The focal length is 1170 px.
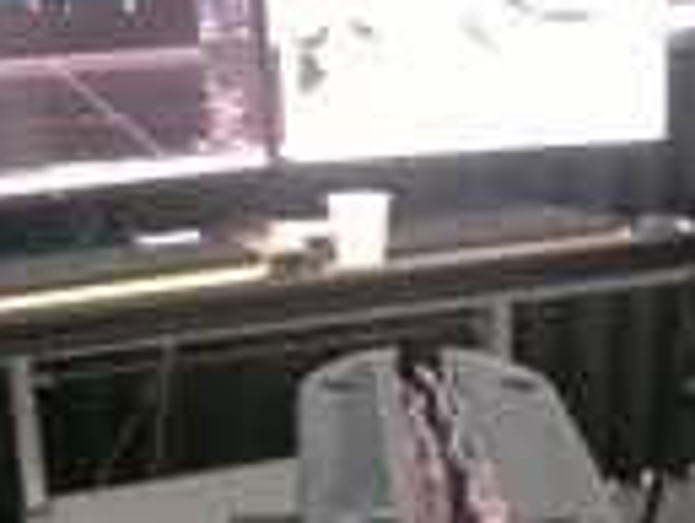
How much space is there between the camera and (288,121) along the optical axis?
1.624 meters

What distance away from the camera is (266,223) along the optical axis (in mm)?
1634

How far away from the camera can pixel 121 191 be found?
157.9 cm

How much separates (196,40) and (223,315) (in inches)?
23.22

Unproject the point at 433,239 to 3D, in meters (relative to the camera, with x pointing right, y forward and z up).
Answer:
(0.109, 1.519, 0.023)

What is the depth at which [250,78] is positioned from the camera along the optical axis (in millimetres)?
1613

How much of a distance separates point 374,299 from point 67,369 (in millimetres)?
770

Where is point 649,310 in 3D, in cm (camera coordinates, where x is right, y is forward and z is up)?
(58.7, 231.1, -10.0)

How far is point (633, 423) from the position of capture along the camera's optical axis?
2.348 metres

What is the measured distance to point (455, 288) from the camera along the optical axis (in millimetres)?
1181

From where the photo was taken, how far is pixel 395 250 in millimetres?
1485

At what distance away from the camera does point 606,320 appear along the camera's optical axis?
2.278 meters

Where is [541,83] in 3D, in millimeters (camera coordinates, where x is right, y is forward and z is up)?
(277, 1742, 250)

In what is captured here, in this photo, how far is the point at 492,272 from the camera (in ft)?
3.921
